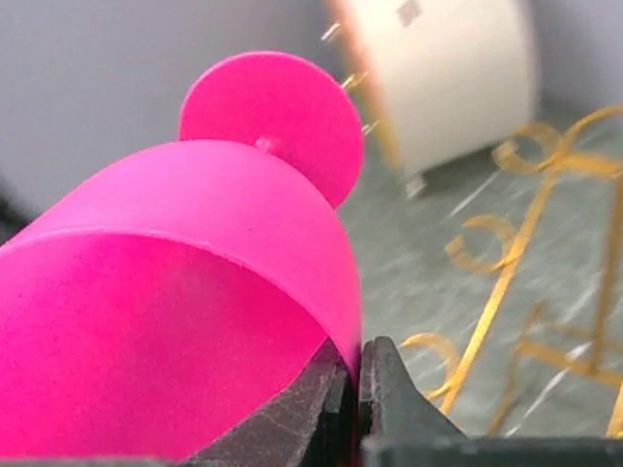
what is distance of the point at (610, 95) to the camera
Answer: 781 millimeters
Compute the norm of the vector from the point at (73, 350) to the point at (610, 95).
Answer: 769 millimeters
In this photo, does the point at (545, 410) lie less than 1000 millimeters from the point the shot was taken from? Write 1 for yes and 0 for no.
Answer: 1
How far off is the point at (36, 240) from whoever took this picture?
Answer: 121 millimeters
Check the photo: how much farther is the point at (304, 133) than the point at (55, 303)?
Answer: 106 millimeters
